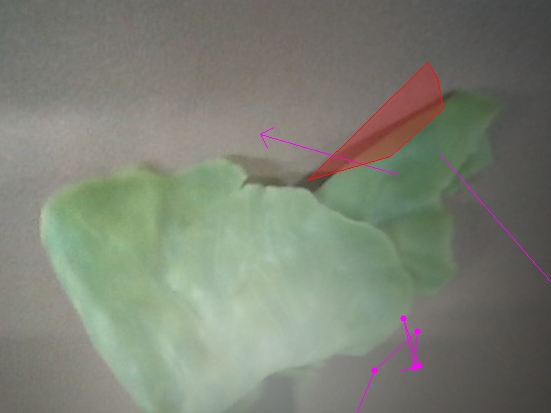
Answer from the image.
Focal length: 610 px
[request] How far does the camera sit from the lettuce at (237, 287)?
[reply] 12.4 cm
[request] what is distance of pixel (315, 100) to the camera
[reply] 12.9 cm
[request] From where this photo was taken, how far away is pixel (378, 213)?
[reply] 12.6 cm
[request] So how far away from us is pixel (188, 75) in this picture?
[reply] 12.8 cm
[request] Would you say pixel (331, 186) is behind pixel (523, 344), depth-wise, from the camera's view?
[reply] no
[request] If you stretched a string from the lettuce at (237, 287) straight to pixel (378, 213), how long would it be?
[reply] 3.3 cm
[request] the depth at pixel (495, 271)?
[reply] 14.3 cm
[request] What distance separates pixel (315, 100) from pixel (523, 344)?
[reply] 8.1 cm
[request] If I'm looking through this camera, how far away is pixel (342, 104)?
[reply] 12.9 cm
